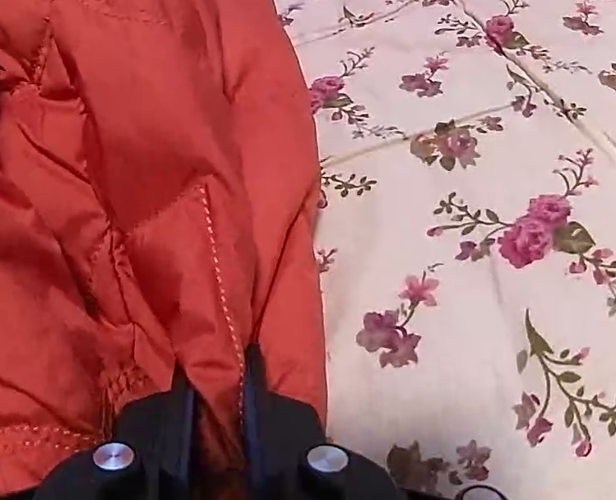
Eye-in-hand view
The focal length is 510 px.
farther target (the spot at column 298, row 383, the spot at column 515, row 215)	the spot at column 515, row 215
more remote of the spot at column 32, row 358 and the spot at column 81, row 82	the spot at column 81, row 82
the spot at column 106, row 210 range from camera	14 cm
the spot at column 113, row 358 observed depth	12 cm
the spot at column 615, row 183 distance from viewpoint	15 cm
